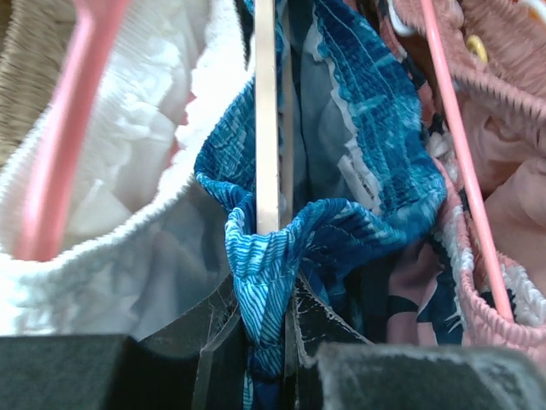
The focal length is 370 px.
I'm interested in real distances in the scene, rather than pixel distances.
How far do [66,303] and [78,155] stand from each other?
0.060 metres

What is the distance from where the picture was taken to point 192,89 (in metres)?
0.193

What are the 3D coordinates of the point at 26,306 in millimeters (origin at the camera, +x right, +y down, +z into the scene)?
(-90, 37, 138)

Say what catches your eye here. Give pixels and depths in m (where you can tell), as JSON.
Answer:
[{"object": "pink hanger", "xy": [58, 145]}, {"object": "white garment", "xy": [118, 170], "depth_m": 0.172}]

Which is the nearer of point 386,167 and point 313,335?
point 313,335

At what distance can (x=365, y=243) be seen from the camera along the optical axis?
0.134 m

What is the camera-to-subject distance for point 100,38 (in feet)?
0.475

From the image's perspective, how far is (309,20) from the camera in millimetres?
170

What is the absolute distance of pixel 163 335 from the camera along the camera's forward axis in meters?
0.078

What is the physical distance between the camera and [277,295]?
93 mm

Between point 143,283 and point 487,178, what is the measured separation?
174 millimetres

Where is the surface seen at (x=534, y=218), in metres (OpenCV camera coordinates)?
(0.096, 0.005, 0.129)

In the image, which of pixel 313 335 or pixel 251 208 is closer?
pixel 313 335

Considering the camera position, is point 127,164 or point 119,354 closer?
point 119,354

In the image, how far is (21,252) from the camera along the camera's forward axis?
0.135 m

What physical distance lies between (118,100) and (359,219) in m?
0.115

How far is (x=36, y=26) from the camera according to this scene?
208mm

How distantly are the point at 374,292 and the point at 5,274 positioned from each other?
0.486 ft
